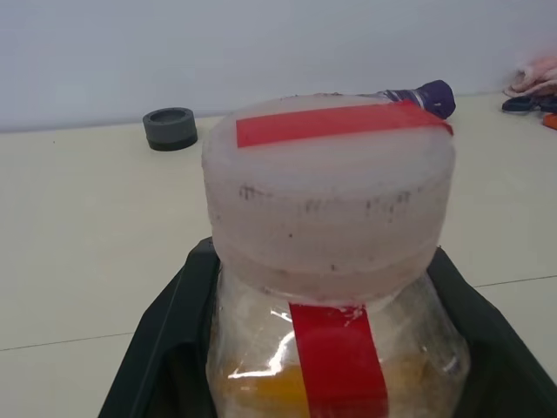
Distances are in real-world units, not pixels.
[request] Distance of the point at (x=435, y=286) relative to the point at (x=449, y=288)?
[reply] ~0.003 metres
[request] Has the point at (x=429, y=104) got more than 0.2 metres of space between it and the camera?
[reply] yes
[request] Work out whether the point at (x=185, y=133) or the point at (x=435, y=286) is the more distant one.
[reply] the point at (x=185, y=133)
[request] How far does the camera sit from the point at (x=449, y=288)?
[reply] ~0.068 metres
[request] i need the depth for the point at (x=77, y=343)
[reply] ~0.210 metres
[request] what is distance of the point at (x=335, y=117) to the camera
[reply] ~0.066 metres
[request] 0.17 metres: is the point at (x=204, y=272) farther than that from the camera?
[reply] no
